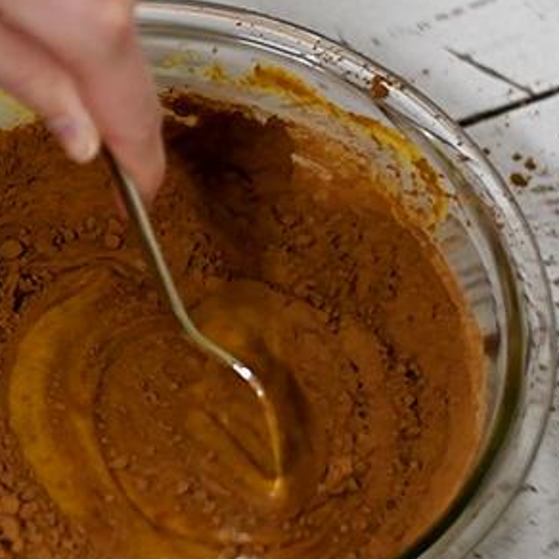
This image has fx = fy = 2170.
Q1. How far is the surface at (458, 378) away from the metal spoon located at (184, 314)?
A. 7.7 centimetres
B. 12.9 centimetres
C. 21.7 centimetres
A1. A

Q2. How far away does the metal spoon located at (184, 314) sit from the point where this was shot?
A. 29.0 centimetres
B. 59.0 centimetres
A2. B

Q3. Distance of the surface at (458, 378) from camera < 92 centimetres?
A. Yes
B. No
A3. A

